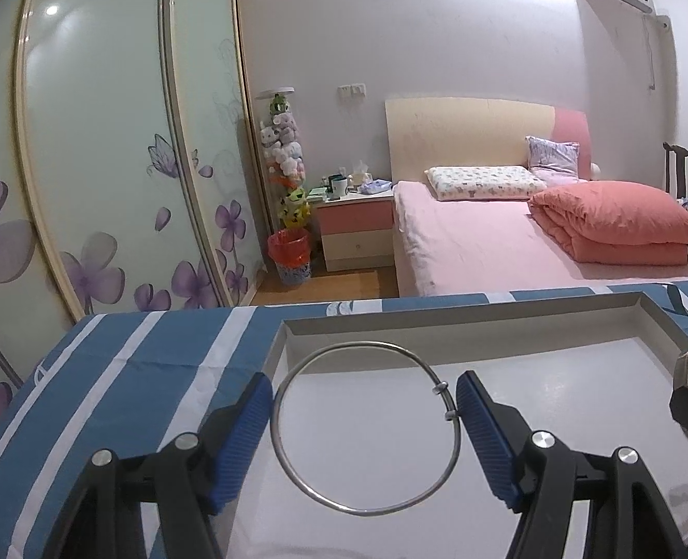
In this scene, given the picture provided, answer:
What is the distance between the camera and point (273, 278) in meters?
2.04

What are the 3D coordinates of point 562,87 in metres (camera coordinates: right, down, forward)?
(1.483, -1.385, 1.521)

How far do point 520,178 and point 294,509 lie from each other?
6.137 feet

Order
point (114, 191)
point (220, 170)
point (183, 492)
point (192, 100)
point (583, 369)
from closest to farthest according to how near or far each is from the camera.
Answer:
point (183, 492) < point (583, 369) < point (114, 191) < point (192, 100) < point (220, 170)

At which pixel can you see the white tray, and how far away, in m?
(470,319), 0.223 m

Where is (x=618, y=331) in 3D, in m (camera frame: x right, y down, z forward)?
(0.239, 0.042, 0.199)

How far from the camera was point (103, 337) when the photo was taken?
0.32 meters

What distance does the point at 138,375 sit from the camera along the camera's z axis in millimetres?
247

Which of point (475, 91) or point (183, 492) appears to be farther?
point (475, 91)

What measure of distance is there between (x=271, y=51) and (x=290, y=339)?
2.16 m

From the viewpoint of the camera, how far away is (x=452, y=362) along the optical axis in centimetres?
21.5

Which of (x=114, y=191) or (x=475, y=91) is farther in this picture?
(x=475, y=91)

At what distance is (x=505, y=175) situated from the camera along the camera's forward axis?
5.246 ft

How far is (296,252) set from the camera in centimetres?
181.7

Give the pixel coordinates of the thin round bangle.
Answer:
(367, 511)

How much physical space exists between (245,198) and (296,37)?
113.2 centimetres

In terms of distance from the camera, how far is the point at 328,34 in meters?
1.59

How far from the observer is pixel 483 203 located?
1.49 metres

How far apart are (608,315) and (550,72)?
7.484ft
